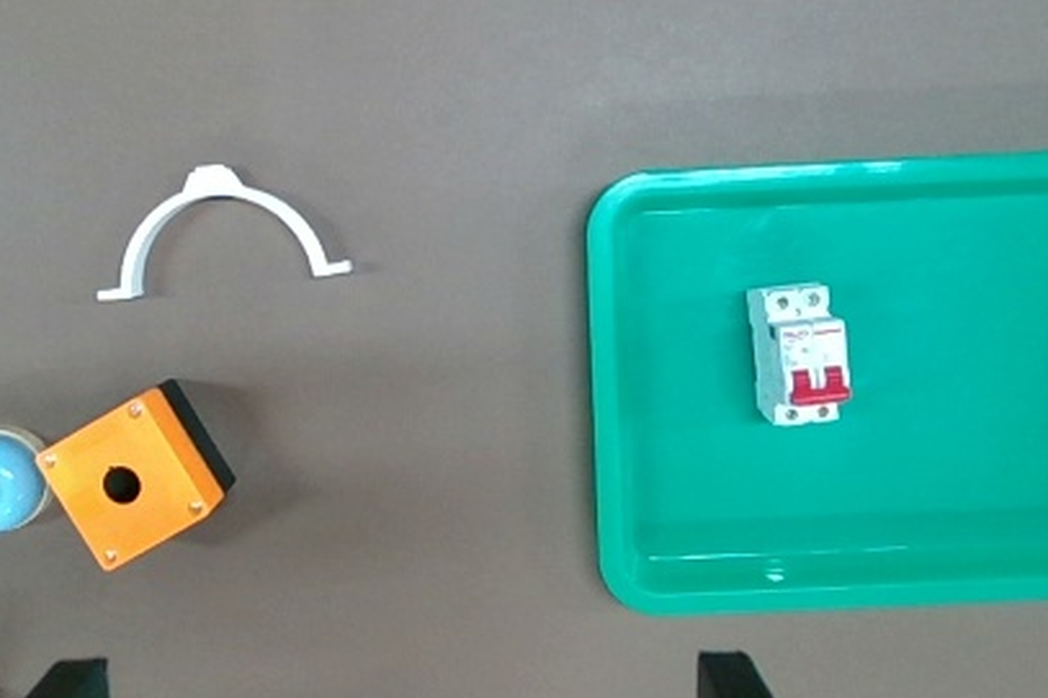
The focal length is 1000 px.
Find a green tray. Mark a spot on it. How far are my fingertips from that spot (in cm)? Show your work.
Where the fingertips would meet: at (404, 673), depth ≈ 16.4 cm
Green tray: at (992, 462), depth ≈ 60.5 cm
Forward = object depth - fingertip depth = 60.5 - 16.4 = 44.1 cm
Right of the fingertips ≈ 33.0 cm
Down from the fingertips ≈ 3.3 cm
Straight-line distance = sqrt(forward^2 + right^2 + down^2) = sqrt(44.1^2 + 33.0^2 + 3.3^2) = 55.2 cm
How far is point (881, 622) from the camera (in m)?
0.62
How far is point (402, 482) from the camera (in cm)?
61.9
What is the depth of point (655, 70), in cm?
58.7
